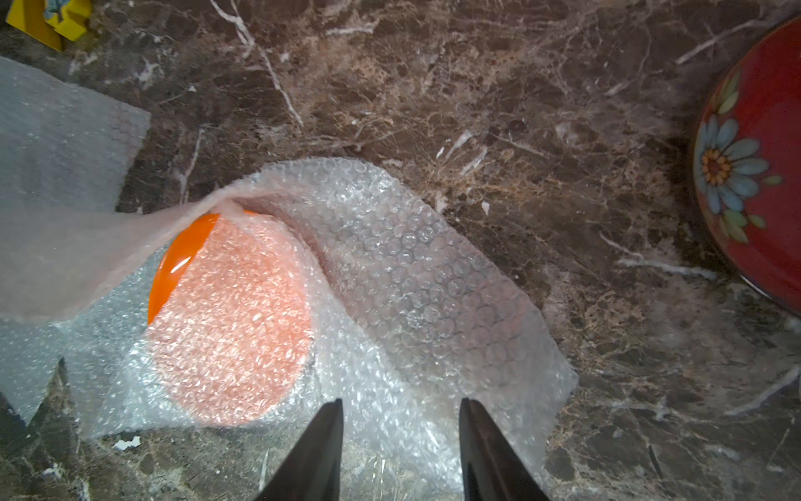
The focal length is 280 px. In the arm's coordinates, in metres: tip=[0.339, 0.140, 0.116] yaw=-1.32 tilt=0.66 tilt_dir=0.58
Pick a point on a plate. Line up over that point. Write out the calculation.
Plate: pixel (230, 321)
Where the gripper would land: (426, 373)
Error right in the picture ~ -0.142 m
Error up in the picture ~ 0.023 m
Picture right, in the arm's axes = (cos(yaw), sin(yaw)) = (cos(-1.32), sin(-1.32)) = (0.248, -0.969)
Picture up, in the arm's axes = (-sin(yaw), cos(yaw)) = (0.969, 0.248)
Move = error right * picture right + error up * picture up = -0.142 * (0.248, -0.969) + 0.023 * (0.969, 0.248) = (-0.013, 0.143) m
New position = tip + move = (0.339, 0.140) + (-0.013, 0.143) = (0.326, 0.283) m
Distance to move = sqrt((-0.013)**2 + 0.143**2) = 0.144 m
Lined up to begin with (within 0.02 m)? 0.144 >= 0.02, so no
